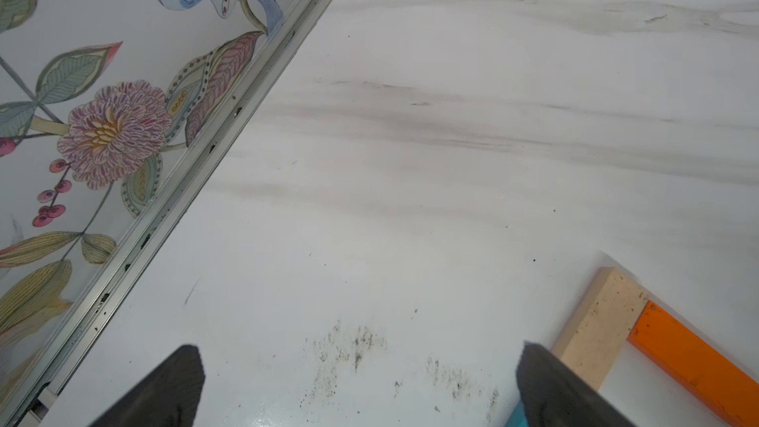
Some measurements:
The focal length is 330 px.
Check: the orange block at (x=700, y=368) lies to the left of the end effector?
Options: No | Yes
No
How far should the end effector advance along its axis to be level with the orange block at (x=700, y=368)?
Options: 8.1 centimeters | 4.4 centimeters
8.1 centimeters
